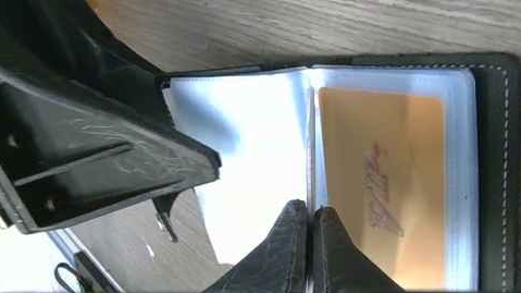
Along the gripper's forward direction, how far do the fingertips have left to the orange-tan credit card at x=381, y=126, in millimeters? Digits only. 32
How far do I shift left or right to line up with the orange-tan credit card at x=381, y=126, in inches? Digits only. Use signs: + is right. +0.9
